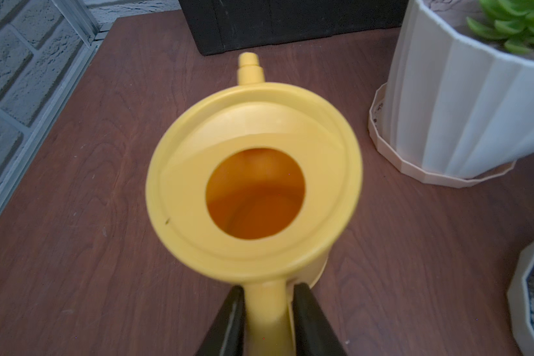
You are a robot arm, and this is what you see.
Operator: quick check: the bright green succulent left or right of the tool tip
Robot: right
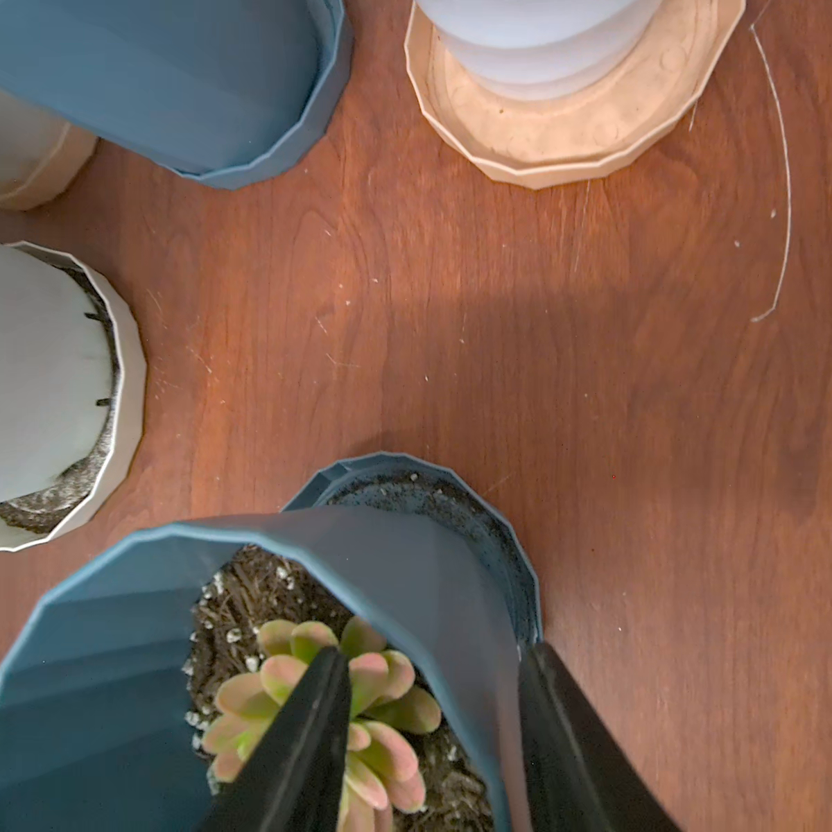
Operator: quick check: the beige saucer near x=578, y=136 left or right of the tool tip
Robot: right
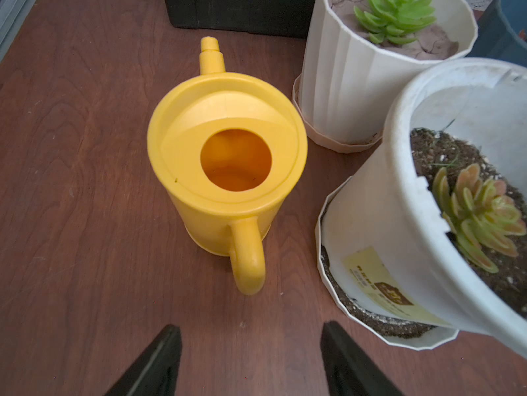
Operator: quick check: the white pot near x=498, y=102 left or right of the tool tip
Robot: right
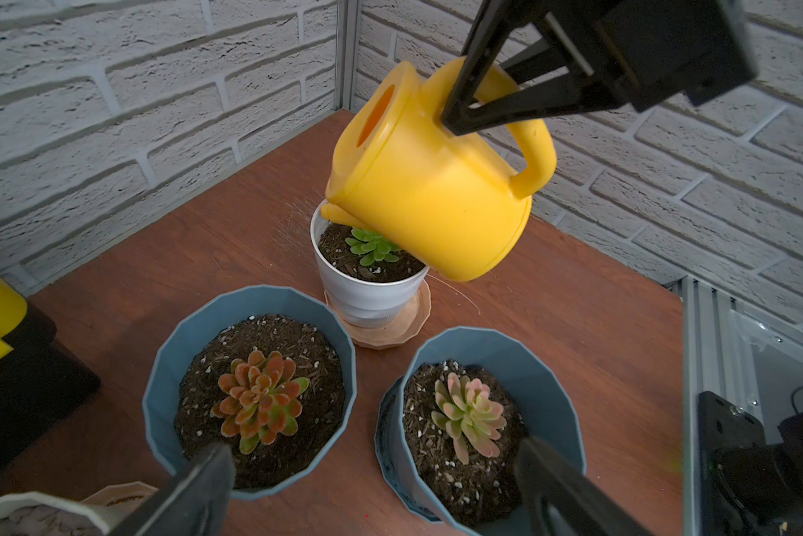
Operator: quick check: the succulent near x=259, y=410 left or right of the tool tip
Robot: left
